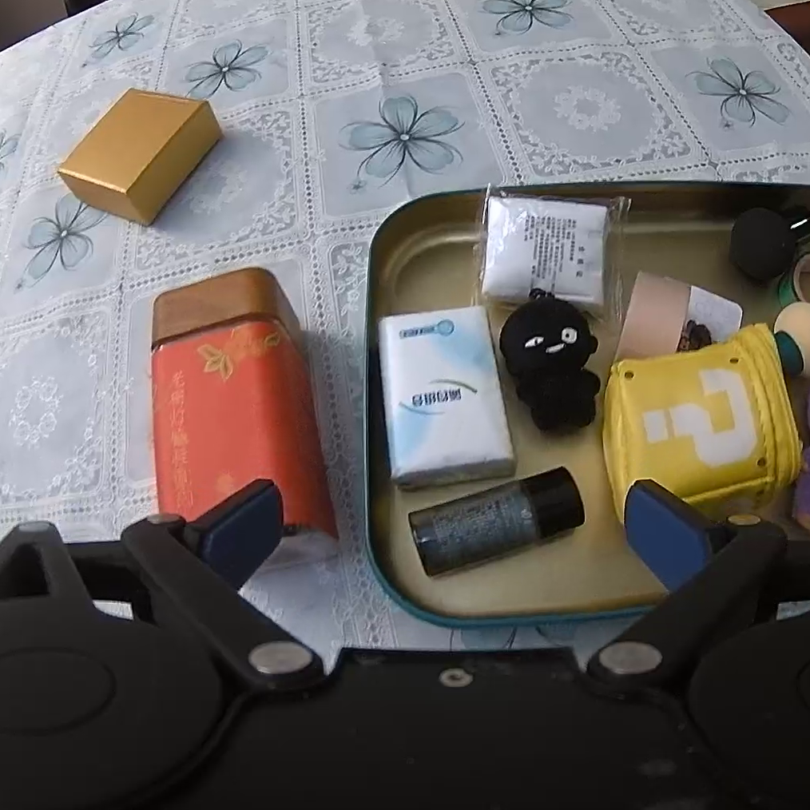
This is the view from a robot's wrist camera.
Q: How wide does the black fuzzy toy measure, in cm? Digits only.
A: 4.1
Q: What's the 3D distance the tray at (676, 223) to the black fuzzy toy at (544, 342), in cm? Digits only.
A: 12.7
Q: I want to know how far the black fuzzy toy is from the camera. Report lengths in cm. Digits only.
A: 25.6
Q: Need the black fuzzy toy's length. Report lengths in cm. Digits only.
A: 6.1
